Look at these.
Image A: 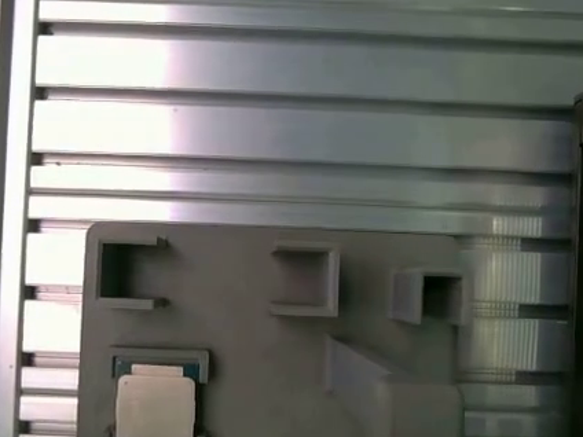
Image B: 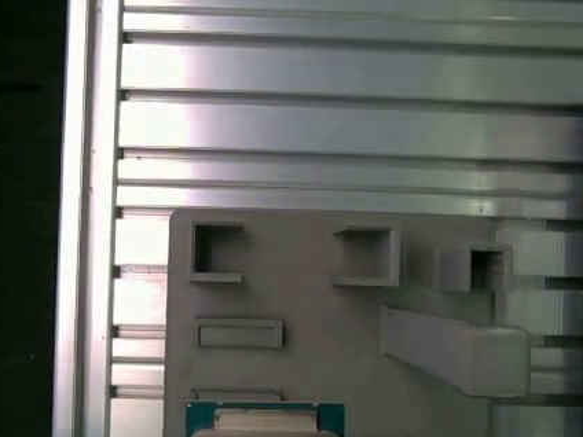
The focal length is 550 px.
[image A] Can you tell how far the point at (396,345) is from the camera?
I'd say 32.0 centimetres.
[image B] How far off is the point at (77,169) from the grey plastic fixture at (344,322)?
Roughly 20.5 centimetres in a straight line.
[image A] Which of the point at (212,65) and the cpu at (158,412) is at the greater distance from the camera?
The point at (212,65) lies farther out.
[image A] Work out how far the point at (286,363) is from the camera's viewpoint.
Estimated at 31.2 centimetres.
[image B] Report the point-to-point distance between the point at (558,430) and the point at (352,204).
About 20.9 centimetres apart.
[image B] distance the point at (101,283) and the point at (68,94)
About 13.0 centimetres apart.
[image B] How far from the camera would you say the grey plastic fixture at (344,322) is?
36.3 centimetres.
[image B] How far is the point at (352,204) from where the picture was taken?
About 37.8 centimetres from the camera.
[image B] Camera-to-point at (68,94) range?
That's 36.1 centimetres.
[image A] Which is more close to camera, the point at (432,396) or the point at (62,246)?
the point at (432,396)
